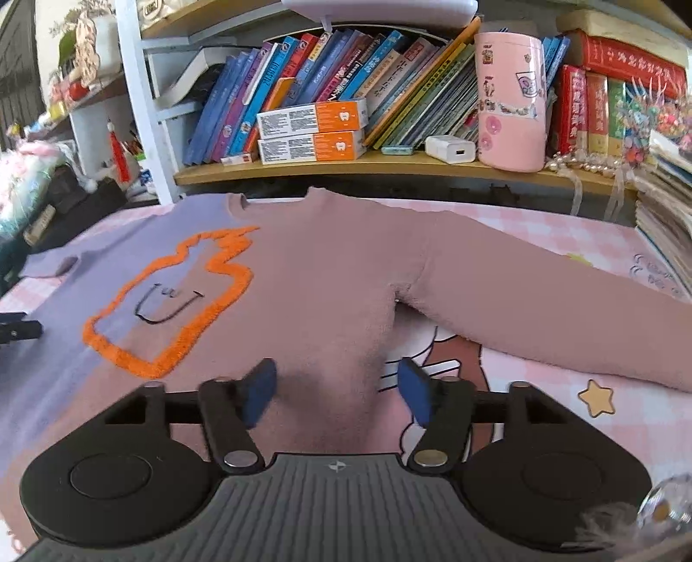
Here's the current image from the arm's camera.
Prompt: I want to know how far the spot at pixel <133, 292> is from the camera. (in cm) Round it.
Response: 27

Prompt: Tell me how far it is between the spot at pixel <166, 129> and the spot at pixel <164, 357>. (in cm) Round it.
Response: 50

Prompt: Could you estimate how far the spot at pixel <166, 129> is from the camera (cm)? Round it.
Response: 50

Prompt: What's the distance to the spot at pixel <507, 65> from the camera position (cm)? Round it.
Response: 25

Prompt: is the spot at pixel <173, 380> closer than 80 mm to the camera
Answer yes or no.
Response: no

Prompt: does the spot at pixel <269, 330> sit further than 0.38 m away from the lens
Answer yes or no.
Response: no

